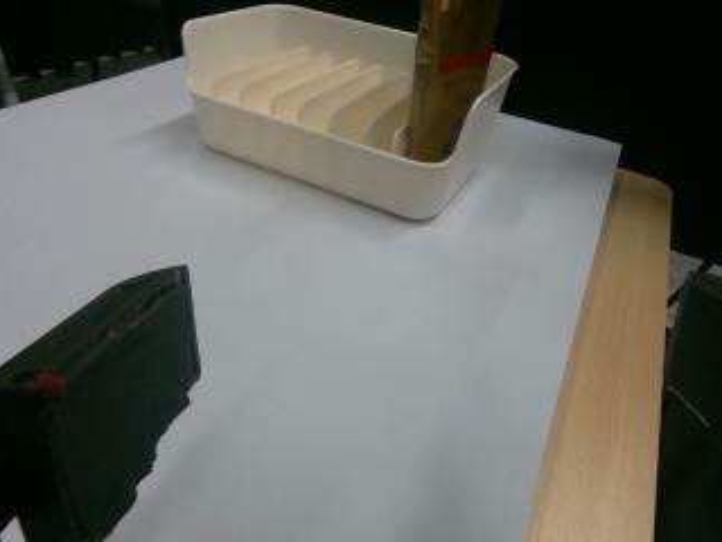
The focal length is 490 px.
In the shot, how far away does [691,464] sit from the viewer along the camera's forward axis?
0.861ft

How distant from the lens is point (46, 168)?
0.371 metres

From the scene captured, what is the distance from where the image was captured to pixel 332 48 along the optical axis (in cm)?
44.2

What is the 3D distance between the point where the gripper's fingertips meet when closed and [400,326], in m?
0.161

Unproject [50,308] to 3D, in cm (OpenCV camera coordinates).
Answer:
(-16.2, 2.0, 26.3)

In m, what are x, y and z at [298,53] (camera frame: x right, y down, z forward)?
(-0.055, -0.194, 0.439)

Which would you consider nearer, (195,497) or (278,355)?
(195,497)

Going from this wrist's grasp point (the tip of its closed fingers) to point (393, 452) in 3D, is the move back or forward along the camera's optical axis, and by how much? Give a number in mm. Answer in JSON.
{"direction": "forward", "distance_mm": 99}

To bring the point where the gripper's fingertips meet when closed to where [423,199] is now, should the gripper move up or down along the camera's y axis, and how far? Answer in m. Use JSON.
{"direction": "up", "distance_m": 0.056}

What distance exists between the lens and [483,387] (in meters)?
0.243

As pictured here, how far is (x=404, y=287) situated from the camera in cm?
29.7

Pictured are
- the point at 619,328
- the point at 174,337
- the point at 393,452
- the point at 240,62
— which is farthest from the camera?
the point at 240,62

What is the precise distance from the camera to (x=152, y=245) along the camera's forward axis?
0.310 m

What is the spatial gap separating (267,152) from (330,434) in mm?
234

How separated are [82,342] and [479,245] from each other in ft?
0.985

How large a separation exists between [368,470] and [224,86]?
0.300 metres

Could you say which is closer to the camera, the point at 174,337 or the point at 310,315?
the point at 174,337

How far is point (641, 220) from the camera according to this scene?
42.2 cm

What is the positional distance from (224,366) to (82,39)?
8.414ft

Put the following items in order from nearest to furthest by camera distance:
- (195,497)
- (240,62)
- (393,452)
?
1. (195,497)
2. (393,452)
3. (240,62)

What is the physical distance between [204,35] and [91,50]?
2.357 m

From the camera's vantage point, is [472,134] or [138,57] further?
[138,57]

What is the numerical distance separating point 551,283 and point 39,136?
0.414 metres

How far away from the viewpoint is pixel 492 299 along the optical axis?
0.295 m

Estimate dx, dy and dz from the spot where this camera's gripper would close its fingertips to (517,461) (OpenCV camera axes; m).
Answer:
(0.054, 0.077, 0.099)

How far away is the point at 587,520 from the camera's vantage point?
0.696 ft

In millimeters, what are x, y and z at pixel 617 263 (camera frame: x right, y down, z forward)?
(197, -6, 366)
